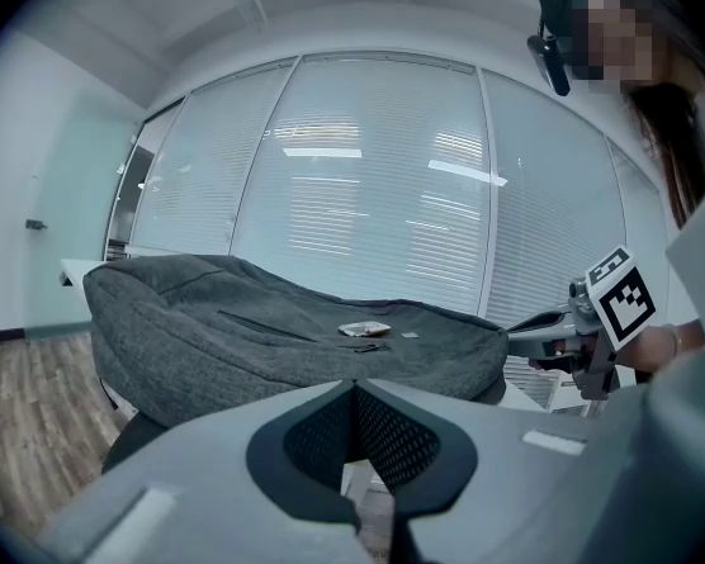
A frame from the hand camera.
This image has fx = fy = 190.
30 cm: is point (531, 297) farther than that from the camera? Answer: yes
Which is further into the scene, point (199, 316) or point (216, 199)? Answer: point (216, 199)
Estimate depth: point (474, 222). Answer: 68.5 cm
Taking depth into account, what's the distance between point (363, 171) and point (474, 222)? Answer: 50.6 cm
Work out how far point (199, 316) is from point (488, 236). Answer: 88.2 cm
how far away is point (459, 211) from the camera in this shot Answer: 69.4 cm
Tell me the distance from the viewpoint to point (363, 171). Answer: 74.6 cm
